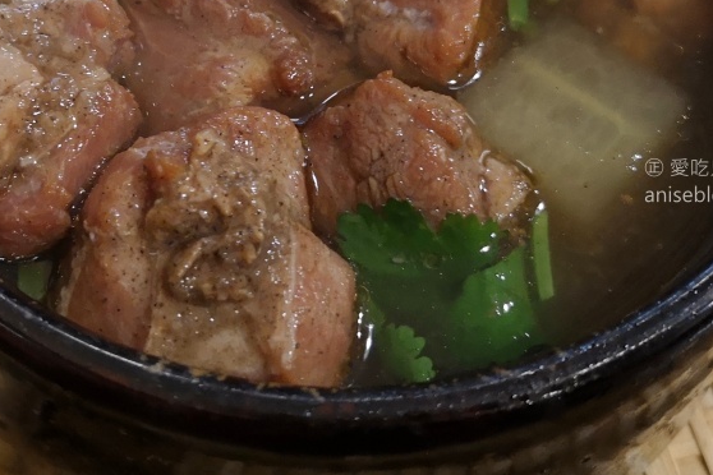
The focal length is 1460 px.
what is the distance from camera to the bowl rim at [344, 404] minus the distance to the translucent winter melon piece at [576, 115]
-54 millimeters.
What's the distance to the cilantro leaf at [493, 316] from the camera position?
188 millimeters.
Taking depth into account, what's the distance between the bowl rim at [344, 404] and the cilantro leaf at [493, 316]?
37 millimeters.
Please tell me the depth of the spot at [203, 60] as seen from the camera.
211 millimeters.
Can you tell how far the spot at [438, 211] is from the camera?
194 millimeters.
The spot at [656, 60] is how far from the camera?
217 millimeters.
